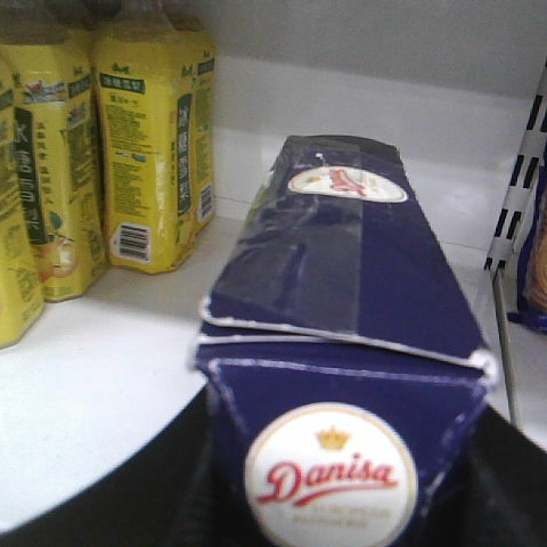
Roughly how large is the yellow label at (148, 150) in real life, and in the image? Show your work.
Real size: about 16.9 cm
Edge pixels: (140, 39), (158, 271)
Size in the image = sqrt((158 - 140)^2 + (271 - 39)^2) = 233 px
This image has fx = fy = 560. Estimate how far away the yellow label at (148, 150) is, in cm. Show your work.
Distance from the camera = focal length * real size / size in the image = 560 * 16.9 / 233 = 40.6 cm
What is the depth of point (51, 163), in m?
0.352
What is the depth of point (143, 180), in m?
0.407
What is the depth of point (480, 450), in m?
0.080
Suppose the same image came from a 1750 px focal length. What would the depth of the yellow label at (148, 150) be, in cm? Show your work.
Distance from the camera = focal length * real size / size in the image = 1750 * 16.9 / 233 = 126.9 cm
